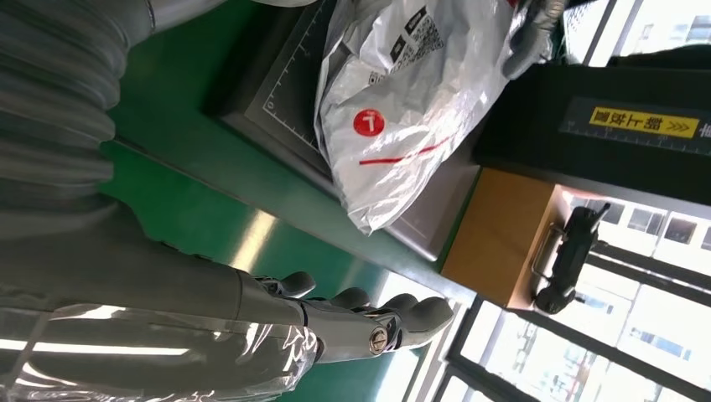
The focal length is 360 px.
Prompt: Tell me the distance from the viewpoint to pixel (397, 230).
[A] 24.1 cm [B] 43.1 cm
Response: [B]

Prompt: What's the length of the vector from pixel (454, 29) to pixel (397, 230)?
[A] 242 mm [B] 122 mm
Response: [A]

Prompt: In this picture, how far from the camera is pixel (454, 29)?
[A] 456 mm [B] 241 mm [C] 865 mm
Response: [B]

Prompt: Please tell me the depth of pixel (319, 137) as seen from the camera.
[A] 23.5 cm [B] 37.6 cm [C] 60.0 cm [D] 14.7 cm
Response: [A]

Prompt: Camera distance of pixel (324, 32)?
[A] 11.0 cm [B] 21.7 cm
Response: [B]

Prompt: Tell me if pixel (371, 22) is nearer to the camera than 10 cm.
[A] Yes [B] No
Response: [B]

